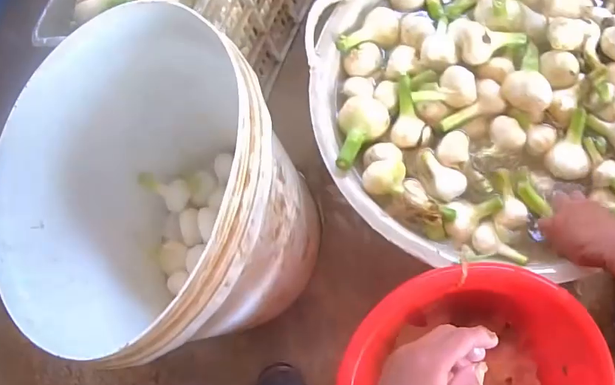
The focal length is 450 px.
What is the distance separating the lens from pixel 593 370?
377 mm

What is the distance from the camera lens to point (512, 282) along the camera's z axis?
41.5 cm

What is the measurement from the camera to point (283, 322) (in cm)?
66.8

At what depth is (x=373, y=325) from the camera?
426 mm

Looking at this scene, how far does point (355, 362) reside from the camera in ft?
1.375

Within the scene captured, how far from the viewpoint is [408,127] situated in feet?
1.827

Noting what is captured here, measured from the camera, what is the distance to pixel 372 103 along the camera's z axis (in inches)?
22.08
